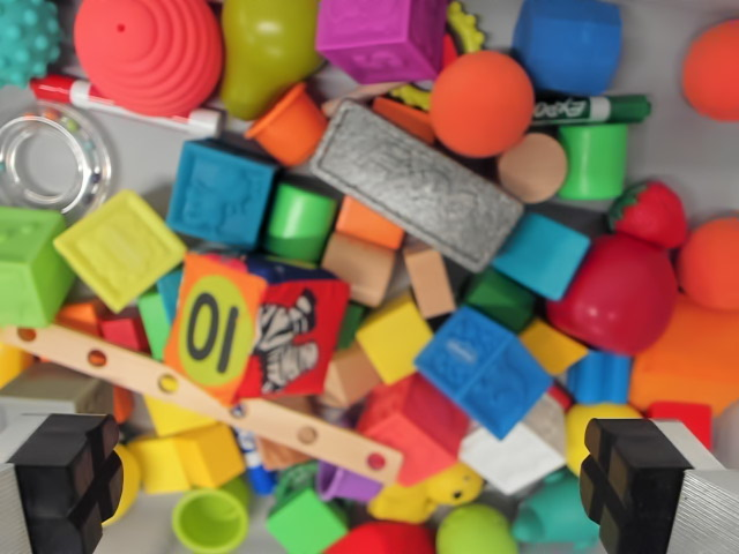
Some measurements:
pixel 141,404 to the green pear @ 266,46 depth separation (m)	0.117
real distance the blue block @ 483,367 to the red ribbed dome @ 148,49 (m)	0.260
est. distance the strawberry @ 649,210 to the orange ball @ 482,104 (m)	0.139
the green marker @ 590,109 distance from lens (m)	0.385
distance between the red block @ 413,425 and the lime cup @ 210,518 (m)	0.200
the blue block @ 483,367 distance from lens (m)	0.350
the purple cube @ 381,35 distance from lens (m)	0.311
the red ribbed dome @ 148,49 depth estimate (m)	0.318
